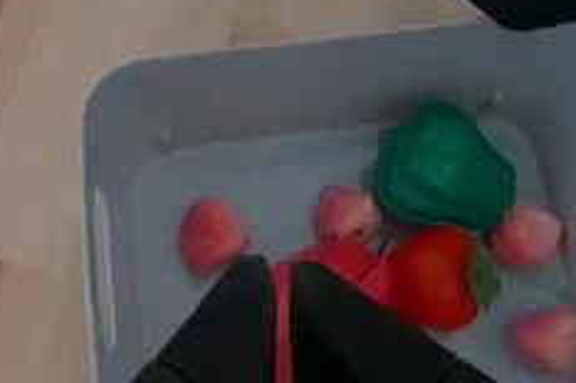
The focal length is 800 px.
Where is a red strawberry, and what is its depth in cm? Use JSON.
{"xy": [550, 332], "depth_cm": 30.5}
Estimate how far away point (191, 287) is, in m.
0.341
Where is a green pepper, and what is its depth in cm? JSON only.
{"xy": [443, 176], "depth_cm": 30.8}
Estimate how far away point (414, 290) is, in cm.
30.3
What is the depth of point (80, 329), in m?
0.337
